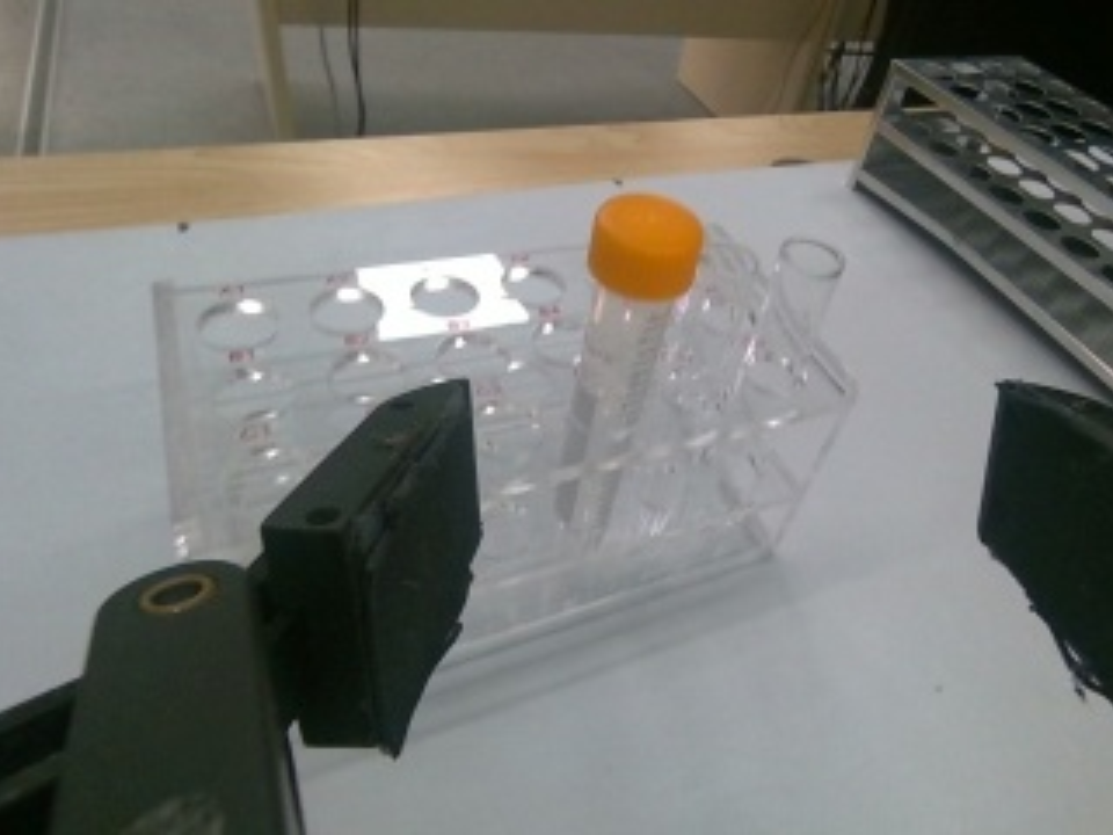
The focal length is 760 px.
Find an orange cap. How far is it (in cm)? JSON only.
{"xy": [645, 245], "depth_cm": 13.5}
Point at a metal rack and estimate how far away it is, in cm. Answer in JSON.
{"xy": [1066, 234], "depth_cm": 34.7}
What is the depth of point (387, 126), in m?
1.772
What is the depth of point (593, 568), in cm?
21.8
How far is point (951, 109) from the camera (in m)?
0.368
